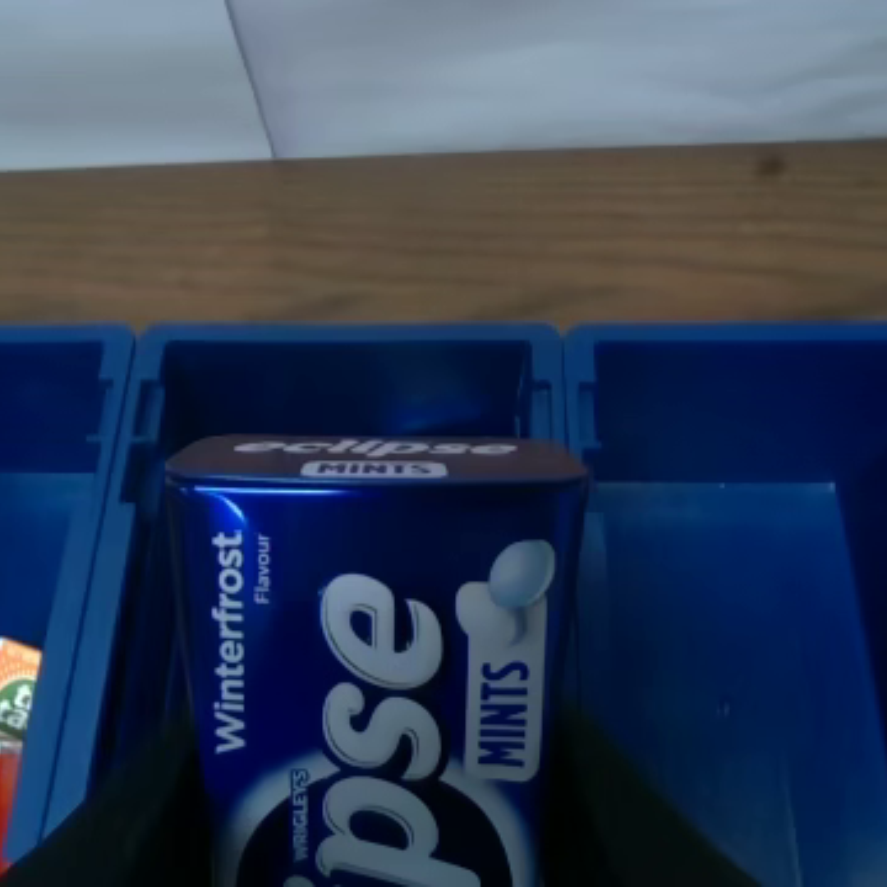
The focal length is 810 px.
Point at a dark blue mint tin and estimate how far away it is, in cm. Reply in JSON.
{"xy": [363, 644], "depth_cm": 6.9}
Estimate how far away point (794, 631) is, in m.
0.23
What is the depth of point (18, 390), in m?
0.21
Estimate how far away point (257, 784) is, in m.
0.07
